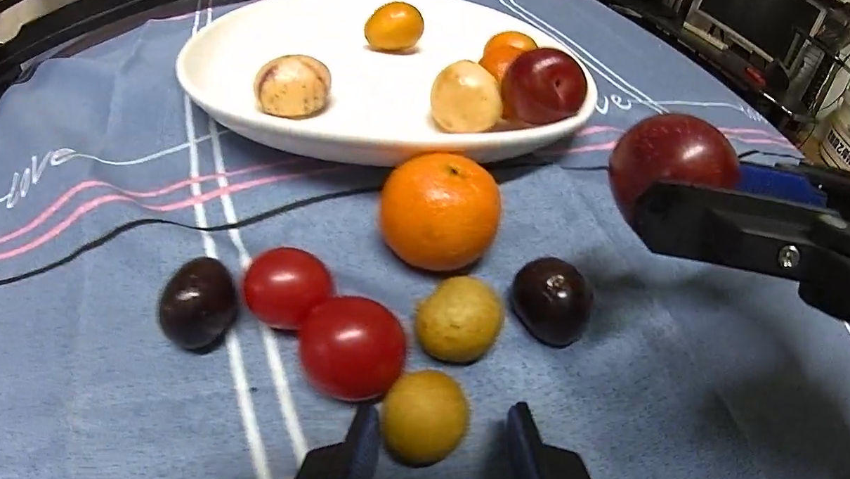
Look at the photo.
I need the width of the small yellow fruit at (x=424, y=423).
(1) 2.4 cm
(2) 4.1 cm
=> 1
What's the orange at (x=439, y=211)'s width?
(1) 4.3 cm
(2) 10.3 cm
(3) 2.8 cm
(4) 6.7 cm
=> 1
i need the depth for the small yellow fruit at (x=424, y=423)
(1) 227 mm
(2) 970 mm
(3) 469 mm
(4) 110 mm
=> 4
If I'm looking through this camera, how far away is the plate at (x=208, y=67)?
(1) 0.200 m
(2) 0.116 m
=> 1
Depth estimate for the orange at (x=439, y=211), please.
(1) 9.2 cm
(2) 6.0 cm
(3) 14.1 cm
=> 3
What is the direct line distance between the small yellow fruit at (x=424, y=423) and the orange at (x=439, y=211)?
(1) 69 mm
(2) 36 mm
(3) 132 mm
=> 1
